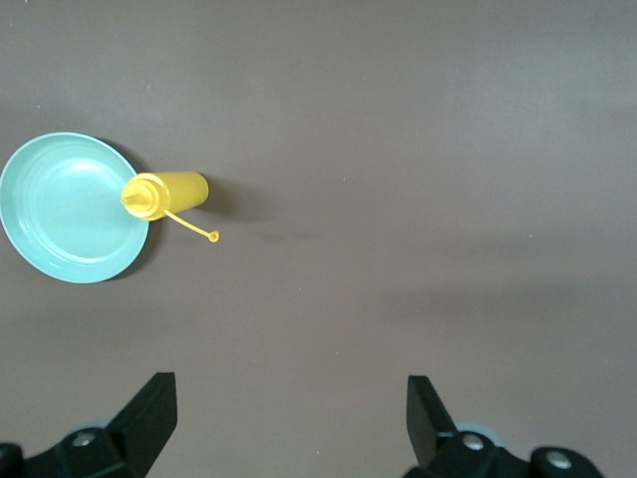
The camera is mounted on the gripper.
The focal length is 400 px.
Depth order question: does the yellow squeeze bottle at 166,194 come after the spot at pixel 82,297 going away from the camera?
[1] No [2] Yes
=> 1
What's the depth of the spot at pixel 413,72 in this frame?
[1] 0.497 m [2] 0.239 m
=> 1
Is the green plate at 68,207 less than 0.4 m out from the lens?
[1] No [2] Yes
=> 1
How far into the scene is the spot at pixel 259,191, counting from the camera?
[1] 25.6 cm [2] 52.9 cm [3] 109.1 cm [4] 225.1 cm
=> 2
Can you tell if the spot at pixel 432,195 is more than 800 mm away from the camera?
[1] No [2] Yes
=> 1
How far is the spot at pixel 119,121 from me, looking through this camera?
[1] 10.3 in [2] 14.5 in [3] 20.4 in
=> 3
